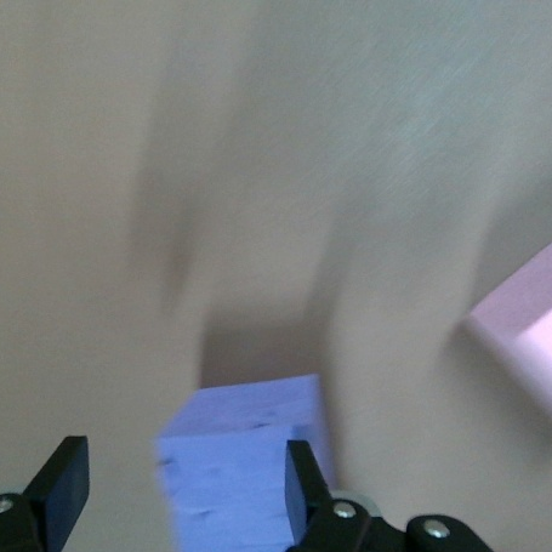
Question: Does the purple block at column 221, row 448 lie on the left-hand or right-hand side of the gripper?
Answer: Right.

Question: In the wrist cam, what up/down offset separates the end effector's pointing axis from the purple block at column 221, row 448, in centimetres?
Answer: 0.6cm up.

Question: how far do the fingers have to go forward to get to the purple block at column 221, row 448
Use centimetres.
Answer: About 0.9cm.

